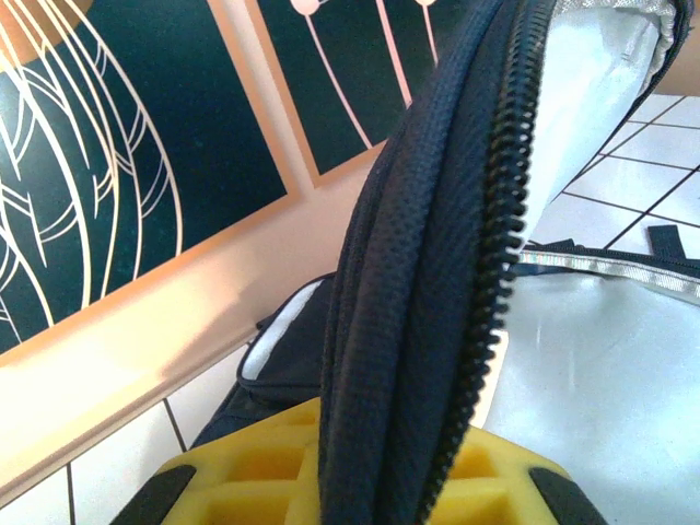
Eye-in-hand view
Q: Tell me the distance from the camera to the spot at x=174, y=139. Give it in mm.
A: Its depth is about 396 millimeters.
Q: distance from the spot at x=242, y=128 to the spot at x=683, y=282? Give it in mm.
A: Looks like 376 millimeters.
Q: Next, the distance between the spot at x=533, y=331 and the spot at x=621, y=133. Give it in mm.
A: It's about 457 millimeters.
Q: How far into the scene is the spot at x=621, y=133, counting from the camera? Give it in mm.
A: That's 594 millimeters.
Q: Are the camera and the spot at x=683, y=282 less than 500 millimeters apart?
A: yes
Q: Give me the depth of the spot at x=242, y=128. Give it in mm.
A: Estimated at 425 millimeters.
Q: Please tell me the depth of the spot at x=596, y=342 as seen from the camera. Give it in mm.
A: Estimated at 272 millimeters.
